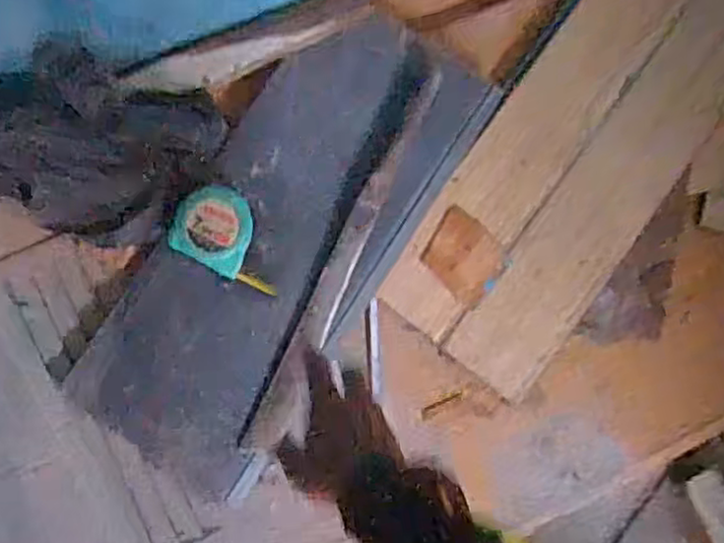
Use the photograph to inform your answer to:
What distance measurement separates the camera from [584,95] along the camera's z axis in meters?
0.762

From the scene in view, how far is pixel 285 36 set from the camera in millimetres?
708

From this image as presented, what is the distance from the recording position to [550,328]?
76.3 centimetres

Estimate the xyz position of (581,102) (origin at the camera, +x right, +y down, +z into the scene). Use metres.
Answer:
(0.224, -0.174, 0.761)

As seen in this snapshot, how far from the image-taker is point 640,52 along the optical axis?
759 mm

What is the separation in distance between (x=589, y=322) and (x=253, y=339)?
13.69 inches

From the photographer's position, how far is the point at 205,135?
0.701 meters

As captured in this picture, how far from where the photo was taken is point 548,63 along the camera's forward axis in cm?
76.3

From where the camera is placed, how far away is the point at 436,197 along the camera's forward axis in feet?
2.420

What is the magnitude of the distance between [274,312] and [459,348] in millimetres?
194

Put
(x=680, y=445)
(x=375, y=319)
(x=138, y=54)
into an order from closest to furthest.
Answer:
(x=138, y=54)
(x=375, y=319)
(x=680, y=445)

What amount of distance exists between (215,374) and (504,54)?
44.3 cm

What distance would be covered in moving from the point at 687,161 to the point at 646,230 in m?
0.079

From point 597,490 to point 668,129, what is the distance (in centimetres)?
38.1

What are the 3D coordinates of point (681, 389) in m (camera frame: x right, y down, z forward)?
(0.328, 0.122, 0.785)

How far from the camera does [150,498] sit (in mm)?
679

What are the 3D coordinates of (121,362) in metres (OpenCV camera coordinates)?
(-0.240, 0.091, 0.689)

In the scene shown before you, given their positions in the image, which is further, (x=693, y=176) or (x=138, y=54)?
(x=693, y=176)

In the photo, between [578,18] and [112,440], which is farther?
[578,18]

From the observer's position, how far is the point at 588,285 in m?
0.766

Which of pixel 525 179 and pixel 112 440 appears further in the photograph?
pixel 525 179

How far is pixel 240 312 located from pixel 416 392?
197 millimetres

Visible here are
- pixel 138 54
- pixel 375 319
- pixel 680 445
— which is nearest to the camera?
pixel 138 54
